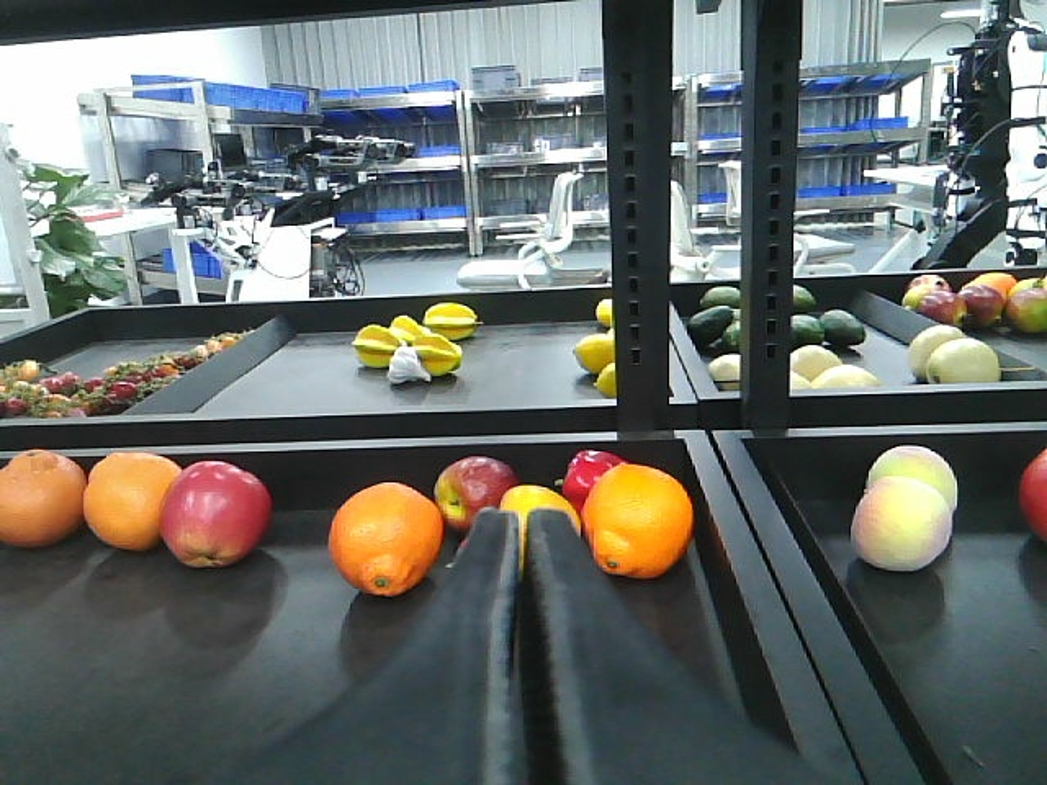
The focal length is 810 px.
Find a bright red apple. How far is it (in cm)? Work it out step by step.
Location: (216, 514)
Endpoints: (215, 462), (215, 566)
Size in pixels = 566 − 462 = 104 px
Real size ≈ 9.3 cm
Distance = focal length × real size ÷ size in pixels = 810 × 9.3 ÷ 104 = 72.4 cm
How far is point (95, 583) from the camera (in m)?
0.736
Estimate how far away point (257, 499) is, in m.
0.741
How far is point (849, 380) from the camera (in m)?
0.942
